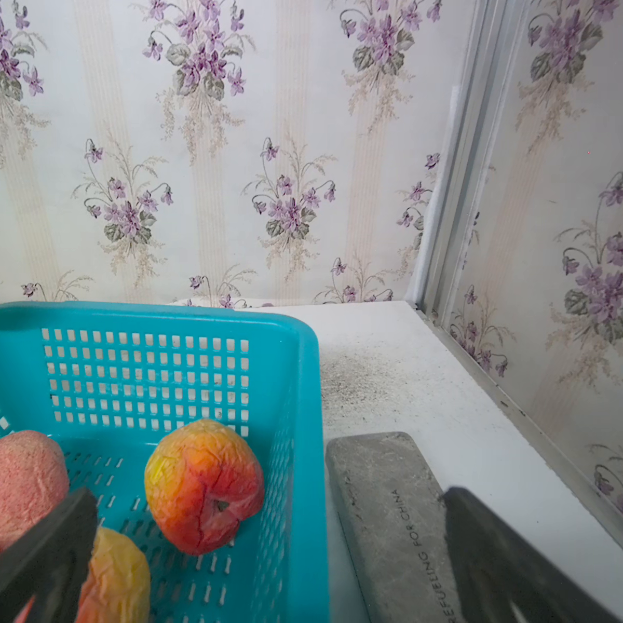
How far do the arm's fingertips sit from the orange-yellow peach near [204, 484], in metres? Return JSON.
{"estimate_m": 0.119}
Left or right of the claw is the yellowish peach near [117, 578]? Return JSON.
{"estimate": "left"}
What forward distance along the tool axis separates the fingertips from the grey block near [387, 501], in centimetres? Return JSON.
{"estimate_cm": 8.7}
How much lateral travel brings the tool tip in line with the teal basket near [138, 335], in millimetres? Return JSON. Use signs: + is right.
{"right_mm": -102}
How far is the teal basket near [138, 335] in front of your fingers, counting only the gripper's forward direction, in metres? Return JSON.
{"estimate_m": 0.176}
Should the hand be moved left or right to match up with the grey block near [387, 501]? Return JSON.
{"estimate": "right"}
